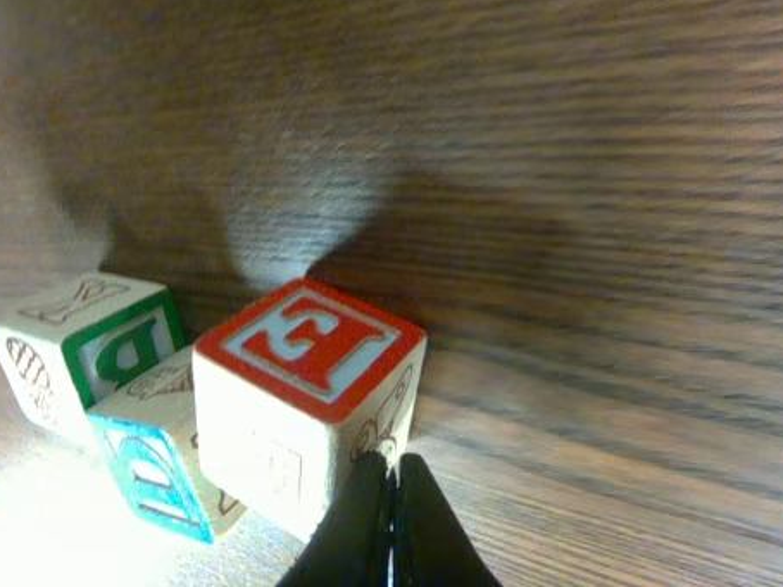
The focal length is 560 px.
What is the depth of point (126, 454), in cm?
11.8
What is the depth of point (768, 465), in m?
0.08
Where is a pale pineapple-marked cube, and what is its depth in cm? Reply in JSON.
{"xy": [142, 420], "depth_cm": 11.1}
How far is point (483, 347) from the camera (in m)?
0.10
